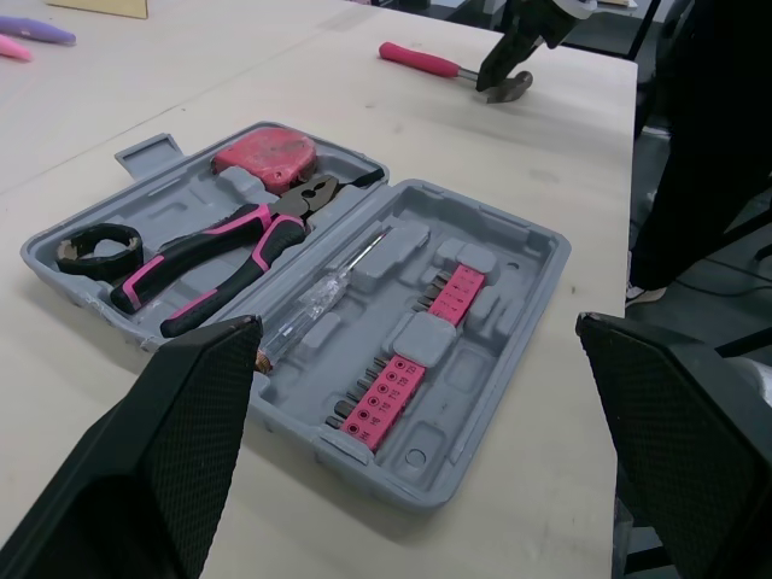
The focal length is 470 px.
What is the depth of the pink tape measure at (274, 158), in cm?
34.3
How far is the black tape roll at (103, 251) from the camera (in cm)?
23.8
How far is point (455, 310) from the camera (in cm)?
23.8
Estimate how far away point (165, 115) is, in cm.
40.2
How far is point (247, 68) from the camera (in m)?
0.495
